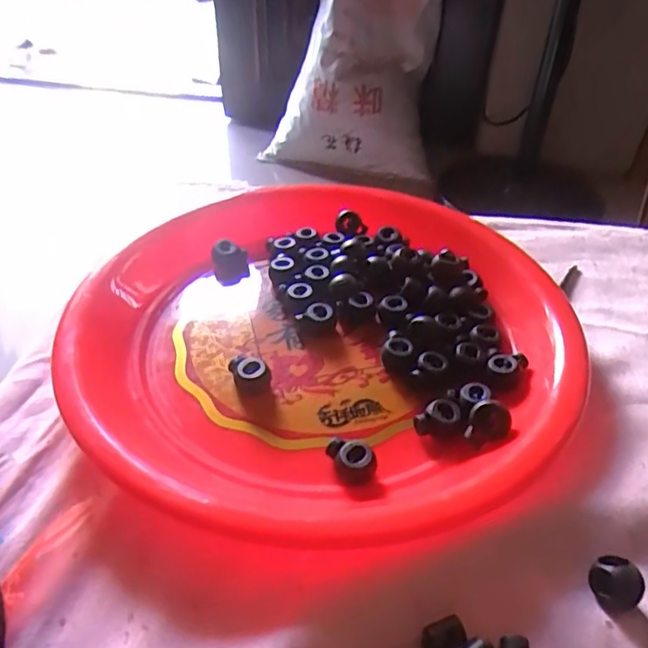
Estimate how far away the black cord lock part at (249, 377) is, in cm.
28.3
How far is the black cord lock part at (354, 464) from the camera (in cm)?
25.1
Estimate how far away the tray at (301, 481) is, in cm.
30.6
